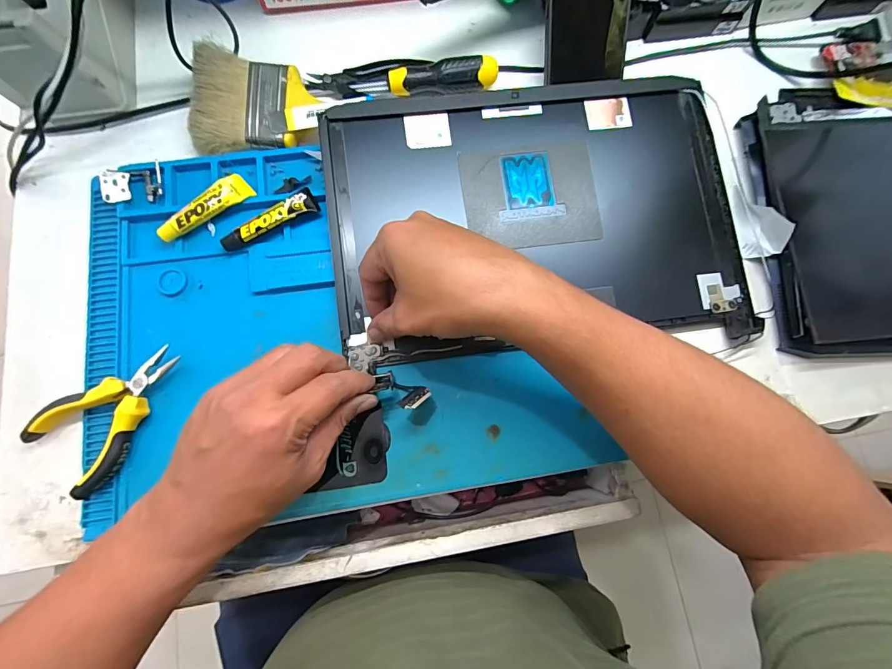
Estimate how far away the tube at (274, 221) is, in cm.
34.1
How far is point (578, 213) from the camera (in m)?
0.346
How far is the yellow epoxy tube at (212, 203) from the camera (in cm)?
34.1
